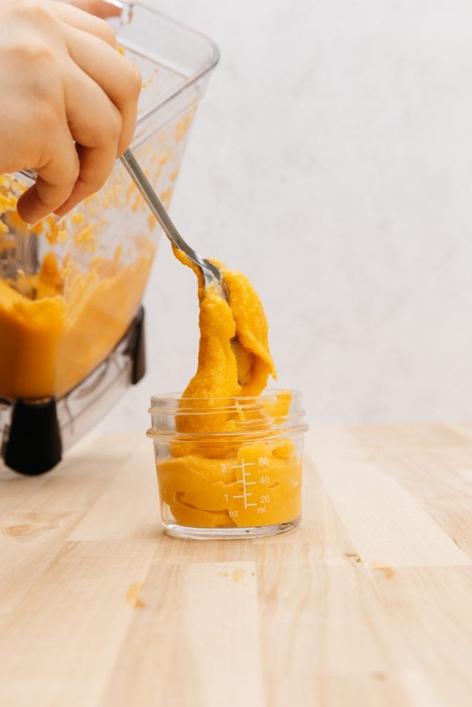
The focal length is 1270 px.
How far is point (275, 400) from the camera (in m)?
0.53
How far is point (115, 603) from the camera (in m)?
0.43
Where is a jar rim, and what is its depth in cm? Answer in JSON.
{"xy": [227, 407], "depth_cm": 51.2}
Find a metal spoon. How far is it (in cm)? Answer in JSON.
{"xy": [169, 226], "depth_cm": 52.1}
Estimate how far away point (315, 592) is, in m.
0.44
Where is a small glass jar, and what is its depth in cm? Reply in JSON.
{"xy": [229, 463], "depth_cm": 50.6}
